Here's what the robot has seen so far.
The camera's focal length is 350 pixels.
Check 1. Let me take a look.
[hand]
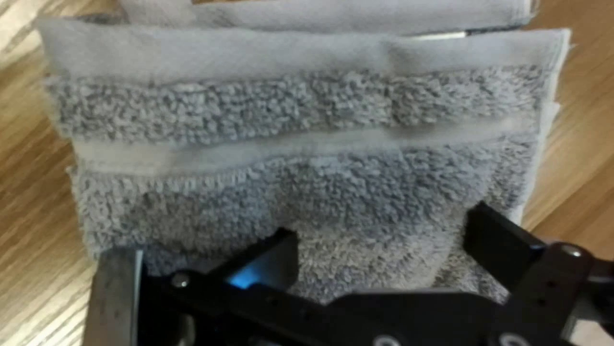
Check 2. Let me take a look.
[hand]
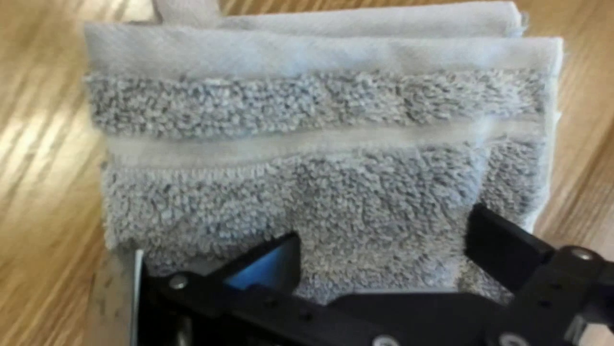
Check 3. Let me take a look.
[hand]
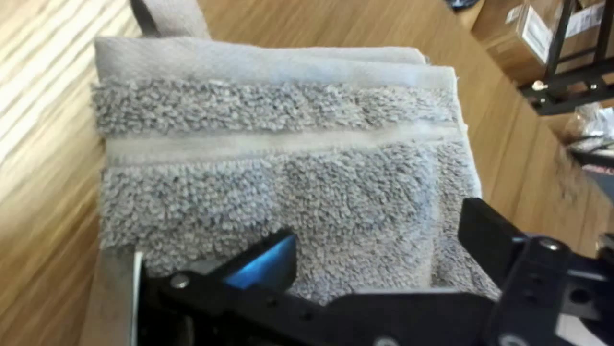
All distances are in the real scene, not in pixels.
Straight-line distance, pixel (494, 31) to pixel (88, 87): 122 cm.
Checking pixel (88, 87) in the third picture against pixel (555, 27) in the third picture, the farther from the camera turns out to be pixel (555, 27) in the third picture.
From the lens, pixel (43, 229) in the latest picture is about 11 cm away.
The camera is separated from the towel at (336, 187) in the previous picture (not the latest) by 13 cm.
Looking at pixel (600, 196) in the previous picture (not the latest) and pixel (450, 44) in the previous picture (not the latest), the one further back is pixel (600, 196) in the previous picture (not the latest).
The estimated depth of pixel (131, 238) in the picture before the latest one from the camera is 12 cm.
